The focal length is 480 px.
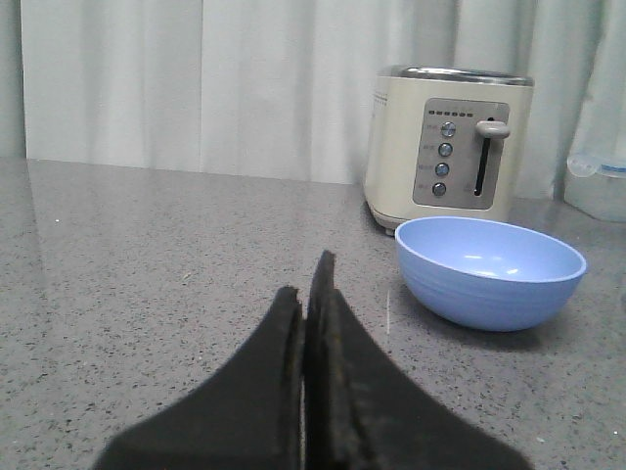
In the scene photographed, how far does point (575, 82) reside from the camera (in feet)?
2.337

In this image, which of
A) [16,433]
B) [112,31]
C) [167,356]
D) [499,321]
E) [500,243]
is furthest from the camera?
[112,31]

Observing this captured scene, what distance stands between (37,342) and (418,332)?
9.59 inches

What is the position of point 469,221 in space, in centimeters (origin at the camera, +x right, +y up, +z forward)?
(13.4, -0.7, 41.3)

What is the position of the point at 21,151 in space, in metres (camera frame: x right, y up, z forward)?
(-0.466, 0.099, 0.771)

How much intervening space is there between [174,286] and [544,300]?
0.868ft

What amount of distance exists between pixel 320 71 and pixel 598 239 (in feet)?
1.412

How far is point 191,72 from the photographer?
28.34 inches

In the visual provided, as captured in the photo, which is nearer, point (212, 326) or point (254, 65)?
point (212, 326)

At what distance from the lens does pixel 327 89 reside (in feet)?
2.373

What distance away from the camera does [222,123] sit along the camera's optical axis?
0.741 m

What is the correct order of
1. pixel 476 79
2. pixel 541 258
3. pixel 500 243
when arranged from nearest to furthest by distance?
pixel 541 258
pixel 500 243
pixel 476 79

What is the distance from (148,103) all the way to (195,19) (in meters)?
0.144

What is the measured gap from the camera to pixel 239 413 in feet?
0.213

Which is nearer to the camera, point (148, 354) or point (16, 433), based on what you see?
point (16, 433)

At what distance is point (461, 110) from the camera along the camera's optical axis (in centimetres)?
46.5

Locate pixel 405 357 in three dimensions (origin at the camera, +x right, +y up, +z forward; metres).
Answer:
(0.058, -0.091, 0.304)

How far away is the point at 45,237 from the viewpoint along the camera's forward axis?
460 millimetres

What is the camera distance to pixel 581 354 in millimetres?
321

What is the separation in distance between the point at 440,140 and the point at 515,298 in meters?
0.216

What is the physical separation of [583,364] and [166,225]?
39.6 cm

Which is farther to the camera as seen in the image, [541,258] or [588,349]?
[541,258]

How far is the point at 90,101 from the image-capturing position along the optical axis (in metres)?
0.740
